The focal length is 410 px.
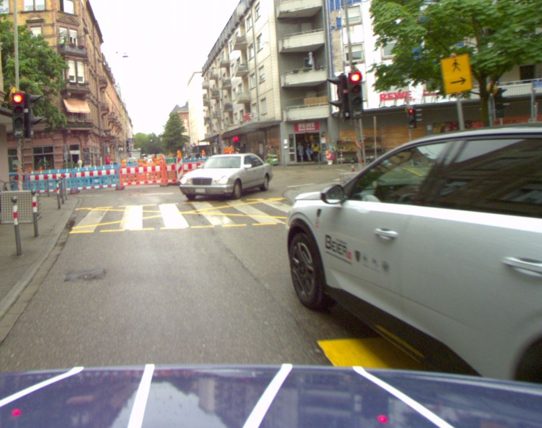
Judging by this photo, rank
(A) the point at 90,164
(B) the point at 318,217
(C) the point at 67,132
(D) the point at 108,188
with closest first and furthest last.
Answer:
(B) the point at 318,217, (D) the point at 108,188, (C) the point at 67,132, (A) the point at 90,164

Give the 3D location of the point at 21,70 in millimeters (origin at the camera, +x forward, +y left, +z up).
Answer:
(26532, 19090, 10894)

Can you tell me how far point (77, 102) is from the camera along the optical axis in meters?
33.4

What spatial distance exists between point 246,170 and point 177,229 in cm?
555

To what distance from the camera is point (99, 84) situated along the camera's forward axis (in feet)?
147

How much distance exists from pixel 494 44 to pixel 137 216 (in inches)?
354

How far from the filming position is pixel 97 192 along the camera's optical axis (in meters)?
18.1

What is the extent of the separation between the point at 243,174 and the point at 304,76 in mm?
20636

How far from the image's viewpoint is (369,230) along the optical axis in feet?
10.4

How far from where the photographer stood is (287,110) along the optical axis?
3314 centimetres

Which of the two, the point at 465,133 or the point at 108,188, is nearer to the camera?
the point at 108,188

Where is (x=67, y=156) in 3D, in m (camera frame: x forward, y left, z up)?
(28.70, 15.93, 4.29)

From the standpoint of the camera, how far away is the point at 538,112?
30.4 meters

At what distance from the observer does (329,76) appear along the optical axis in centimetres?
3143

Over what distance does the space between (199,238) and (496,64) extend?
689 cm

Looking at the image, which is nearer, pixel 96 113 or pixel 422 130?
pixel 422 130

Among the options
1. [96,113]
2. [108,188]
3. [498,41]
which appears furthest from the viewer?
[96,113]

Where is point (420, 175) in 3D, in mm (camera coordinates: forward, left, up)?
(2879, -850, 256)

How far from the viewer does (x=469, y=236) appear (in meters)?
2.81

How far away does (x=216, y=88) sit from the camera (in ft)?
183

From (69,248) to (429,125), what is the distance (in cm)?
2869

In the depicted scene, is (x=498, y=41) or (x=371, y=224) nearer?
(x=371, y=224)

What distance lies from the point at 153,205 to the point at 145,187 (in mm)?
6741
